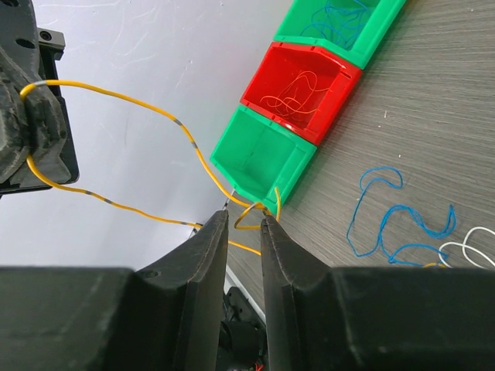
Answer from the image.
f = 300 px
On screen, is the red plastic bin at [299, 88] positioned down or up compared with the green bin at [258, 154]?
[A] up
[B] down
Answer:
A
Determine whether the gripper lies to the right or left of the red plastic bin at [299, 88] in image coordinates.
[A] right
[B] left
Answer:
B
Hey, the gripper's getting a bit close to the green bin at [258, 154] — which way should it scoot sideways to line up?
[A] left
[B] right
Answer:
B
